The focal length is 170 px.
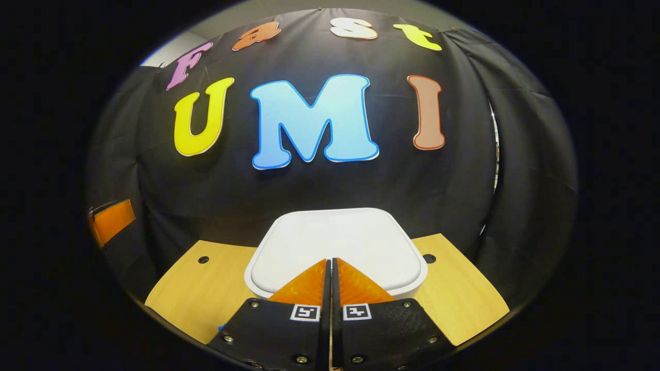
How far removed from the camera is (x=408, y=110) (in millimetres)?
339

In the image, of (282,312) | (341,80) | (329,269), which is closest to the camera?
(282,312)

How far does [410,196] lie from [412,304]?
0.44 meters

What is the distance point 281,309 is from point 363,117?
409 mm

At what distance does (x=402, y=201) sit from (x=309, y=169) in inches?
10.96

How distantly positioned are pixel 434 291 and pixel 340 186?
0.40 metres

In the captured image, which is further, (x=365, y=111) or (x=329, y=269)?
(x=365, y=111)

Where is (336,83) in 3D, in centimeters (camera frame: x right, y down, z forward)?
(2.6, -31.6, 31.0)

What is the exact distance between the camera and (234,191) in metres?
0.43

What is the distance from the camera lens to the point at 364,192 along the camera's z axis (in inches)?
17.06

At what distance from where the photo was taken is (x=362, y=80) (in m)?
0.30

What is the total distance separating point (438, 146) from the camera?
378 millimetres

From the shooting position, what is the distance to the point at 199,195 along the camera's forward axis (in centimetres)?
43.8

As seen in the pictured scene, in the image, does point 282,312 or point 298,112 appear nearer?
point 282,312

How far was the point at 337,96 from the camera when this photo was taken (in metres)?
0.32

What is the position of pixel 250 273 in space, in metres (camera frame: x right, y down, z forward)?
(-0.073, 0.079, 0.139)

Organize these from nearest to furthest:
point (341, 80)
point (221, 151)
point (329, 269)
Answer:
point (329, 269) < point (341, 80) < point (221, 151)

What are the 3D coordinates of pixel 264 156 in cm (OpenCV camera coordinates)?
(-15.0, -12.7, 38.4)

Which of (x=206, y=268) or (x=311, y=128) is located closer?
(x=311, y=128)

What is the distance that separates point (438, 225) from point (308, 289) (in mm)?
565

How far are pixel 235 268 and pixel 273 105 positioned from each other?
52.8 cm

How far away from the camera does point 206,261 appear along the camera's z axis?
17.54 inches

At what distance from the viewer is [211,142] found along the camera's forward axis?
1.177 feet
